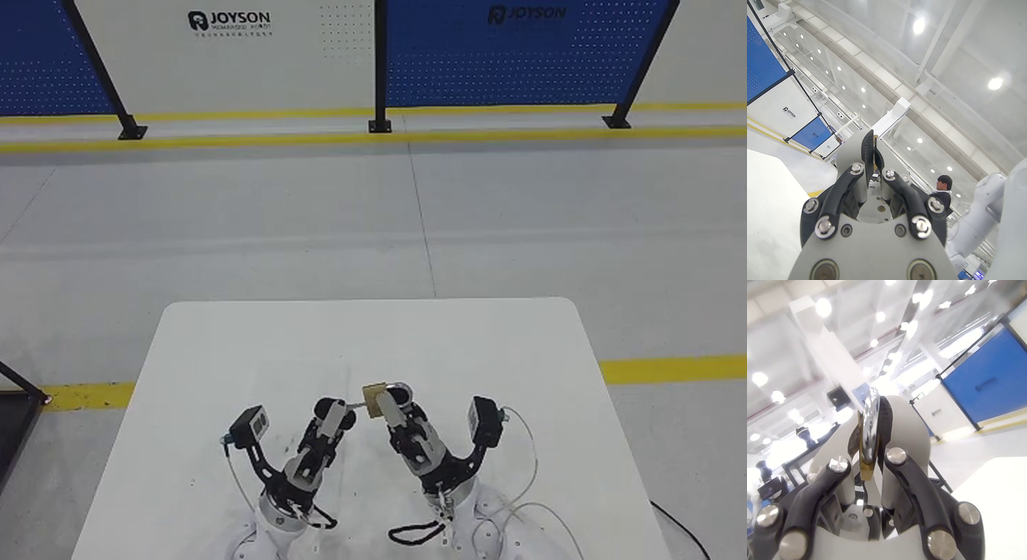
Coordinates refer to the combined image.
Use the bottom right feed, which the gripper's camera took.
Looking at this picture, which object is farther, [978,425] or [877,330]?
[877,330]

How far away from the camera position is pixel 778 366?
4279mm

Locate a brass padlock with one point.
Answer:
[868,440]

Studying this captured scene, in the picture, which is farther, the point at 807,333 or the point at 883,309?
the point at 883,309

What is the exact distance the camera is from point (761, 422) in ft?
18.12

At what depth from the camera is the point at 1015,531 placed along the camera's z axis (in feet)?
1.20

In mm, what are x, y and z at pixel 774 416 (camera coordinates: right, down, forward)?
(-3391, -97, 5643)

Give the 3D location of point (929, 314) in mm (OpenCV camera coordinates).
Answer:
(1129, -2824, 5219)

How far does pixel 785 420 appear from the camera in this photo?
607.2cm

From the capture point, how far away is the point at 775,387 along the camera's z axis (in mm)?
4813

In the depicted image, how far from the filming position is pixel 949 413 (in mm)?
3315

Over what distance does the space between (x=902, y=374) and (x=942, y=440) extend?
317.4 centimetres

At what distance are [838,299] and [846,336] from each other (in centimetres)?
107.9

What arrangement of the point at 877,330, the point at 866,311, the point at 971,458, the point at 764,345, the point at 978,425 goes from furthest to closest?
the point at 877,330 > the point at 866,311 > the point at 764,345 > the point at 978,425 > the point at 971,458

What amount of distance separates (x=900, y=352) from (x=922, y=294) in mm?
1677

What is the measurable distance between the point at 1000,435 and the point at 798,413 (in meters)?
5.62

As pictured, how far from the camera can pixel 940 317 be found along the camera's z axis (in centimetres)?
592.6

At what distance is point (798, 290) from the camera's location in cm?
282.0
